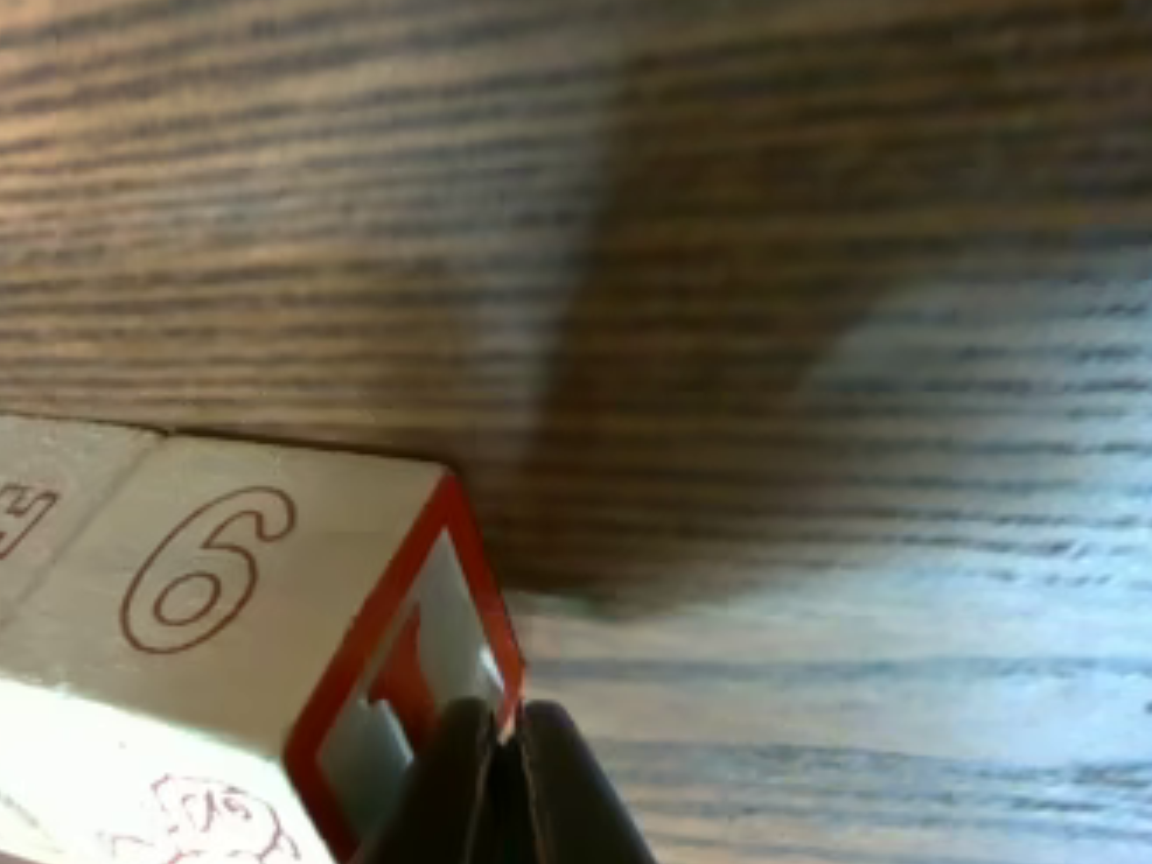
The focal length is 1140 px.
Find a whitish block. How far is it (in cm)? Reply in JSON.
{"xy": [250, 631], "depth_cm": 8.4}
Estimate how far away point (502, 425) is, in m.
0.091
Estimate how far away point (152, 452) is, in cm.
10.6
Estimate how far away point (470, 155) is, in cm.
7.6
